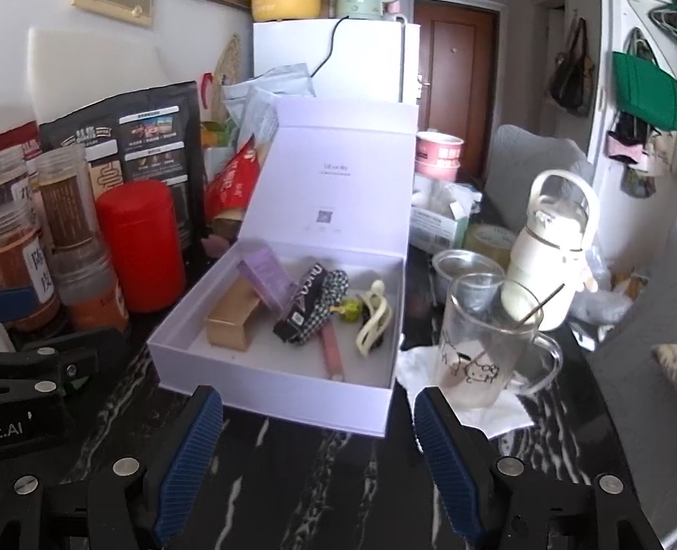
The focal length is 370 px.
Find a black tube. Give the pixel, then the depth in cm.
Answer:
(304, 313), 36.9 cm

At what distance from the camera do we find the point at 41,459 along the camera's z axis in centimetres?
22.4

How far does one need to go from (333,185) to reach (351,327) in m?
0.206

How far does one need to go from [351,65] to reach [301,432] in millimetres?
1023

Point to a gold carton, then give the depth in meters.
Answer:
[234, 319], 0.361 meters

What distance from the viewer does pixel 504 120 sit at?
10.471 ft

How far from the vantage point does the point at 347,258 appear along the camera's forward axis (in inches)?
18.30

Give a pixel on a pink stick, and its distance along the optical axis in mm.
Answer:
(331, 355), 361 mm

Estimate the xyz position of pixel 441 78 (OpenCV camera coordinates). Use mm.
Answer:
(1100, -2063, 3393)

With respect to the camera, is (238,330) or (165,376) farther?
(238,330)

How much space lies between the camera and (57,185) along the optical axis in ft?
0.906

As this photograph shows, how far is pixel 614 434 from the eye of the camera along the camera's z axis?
279 mm

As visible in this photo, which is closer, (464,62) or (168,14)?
(168,14)

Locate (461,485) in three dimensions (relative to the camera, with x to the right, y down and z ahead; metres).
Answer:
(0.031, 0.051, 0.077)

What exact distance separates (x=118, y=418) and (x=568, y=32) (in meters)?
2.755

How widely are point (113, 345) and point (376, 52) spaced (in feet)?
3.578

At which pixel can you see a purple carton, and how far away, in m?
[267, 277], 0.398 m

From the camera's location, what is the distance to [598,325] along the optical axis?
1.499 meters

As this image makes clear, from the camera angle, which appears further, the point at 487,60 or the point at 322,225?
the point at 487,60

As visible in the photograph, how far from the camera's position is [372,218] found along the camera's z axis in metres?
0.476

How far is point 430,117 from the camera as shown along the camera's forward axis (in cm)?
361.7

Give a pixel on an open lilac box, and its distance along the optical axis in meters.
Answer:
[267,394], 0.294 meters

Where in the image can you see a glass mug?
(486, 346)
